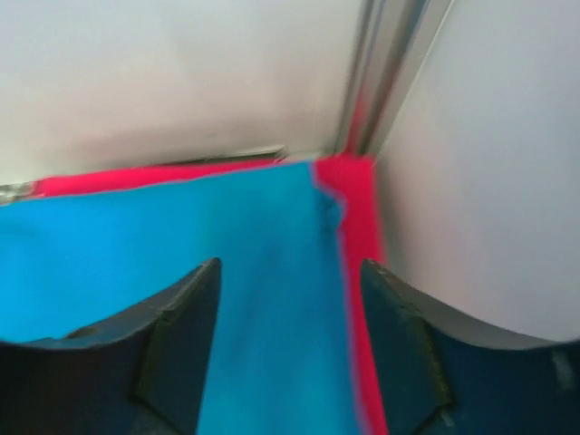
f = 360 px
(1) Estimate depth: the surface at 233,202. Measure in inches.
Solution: 8.3 inches from the camera.
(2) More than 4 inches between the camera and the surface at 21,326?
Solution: yes
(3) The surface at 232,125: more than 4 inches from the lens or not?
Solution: yes
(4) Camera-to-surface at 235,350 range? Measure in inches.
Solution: It's roughly 7.5 inches from the lens.
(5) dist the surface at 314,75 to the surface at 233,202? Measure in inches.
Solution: Best guess: 3.7 inches.
